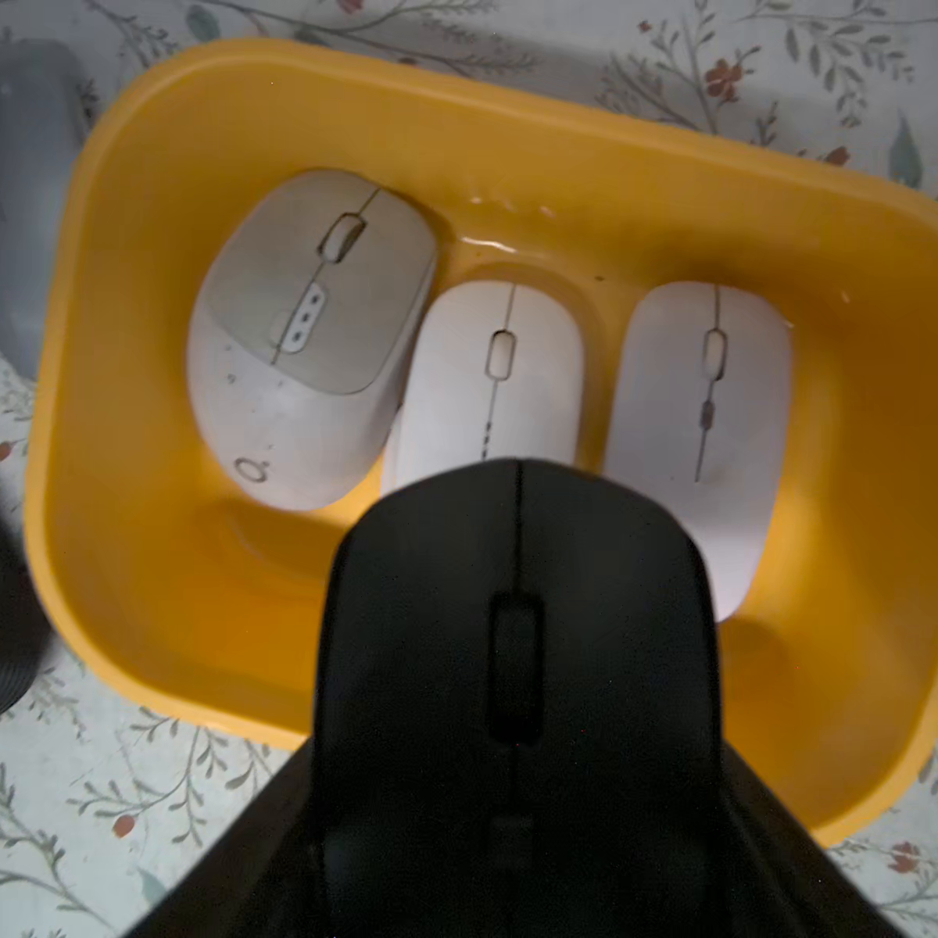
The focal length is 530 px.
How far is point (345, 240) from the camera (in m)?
0.166
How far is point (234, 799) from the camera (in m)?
0.214
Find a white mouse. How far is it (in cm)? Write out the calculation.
Pixel: (708, 349)
Edge pixels: (609, 434), (781, 464)
Size in the image = √((781 − 609)² + (464 − 434)²) = 175 px
True size ≈ 5.7 cm
Depth = focal length × true size ÷ size in the image = 530 × 5.7 ÷ 175 = 17.3 cm
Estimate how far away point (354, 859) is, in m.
0.070
